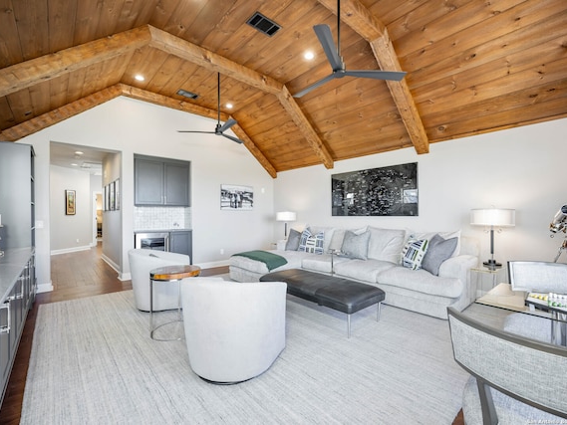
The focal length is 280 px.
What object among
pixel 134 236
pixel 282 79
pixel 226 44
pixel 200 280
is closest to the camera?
pixel 200 280

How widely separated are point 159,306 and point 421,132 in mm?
4529

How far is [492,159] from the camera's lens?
385 cm

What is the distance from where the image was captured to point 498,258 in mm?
3831

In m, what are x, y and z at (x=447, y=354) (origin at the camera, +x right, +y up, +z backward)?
(1.46, -1.26, -2.40)

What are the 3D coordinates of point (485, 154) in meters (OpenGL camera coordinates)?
(2.95, 0.84, -3.92)

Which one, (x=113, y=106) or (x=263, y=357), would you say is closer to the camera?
(x=263, y=357)

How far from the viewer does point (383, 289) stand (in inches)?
147

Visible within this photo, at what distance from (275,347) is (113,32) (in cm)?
384

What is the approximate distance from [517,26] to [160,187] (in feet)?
19.8

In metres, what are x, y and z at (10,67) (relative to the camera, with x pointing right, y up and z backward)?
(-2.82, 1.50, -2.95)

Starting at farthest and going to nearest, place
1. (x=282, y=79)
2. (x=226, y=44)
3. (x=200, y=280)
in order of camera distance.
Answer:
(x=282, y=79) > (x=226, y=44) > (x=200, y=280)

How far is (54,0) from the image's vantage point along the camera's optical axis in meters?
2.39

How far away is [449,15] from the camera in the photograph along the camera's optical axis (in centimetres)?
291

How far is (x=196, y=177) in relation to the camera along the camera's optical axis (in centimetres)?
633

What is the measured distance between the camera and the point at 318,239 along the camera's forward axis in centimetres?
530

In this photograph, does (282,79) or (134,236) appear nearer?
(282,79)

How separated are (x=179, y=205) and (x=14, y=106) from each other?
3.00 m

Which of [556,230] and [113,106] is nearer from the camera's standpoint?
[556,230]

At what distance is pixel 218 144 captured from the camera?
668 cm

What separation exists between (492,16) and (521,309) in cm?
293

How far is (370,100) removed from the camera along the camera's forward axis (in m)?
4.40

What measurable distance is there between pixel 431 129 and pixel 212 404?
4.61 m
